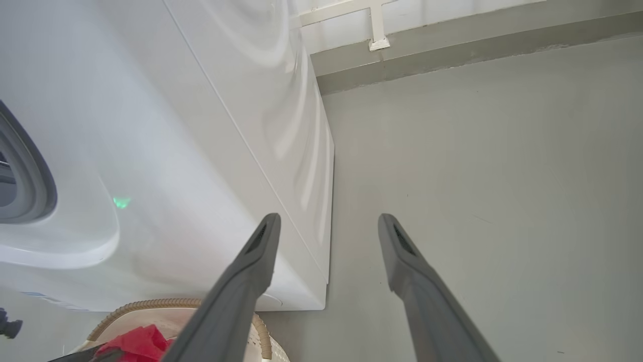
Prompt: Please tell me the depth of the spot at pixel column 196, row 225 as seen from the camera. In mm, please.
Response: 219 millimeters

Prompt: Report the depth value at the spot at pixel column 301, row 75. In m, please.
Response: 0.416 meters

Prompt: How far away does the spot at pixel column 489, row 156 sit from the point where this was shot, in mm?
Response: 528 millimeters

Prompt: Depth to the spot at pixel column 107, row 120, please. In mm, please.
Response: 138 millimeters

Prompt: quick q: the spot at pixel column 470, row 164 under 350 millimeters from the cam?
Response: No

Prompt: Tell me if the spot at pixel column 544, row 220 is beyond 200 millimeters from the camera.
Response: Yes

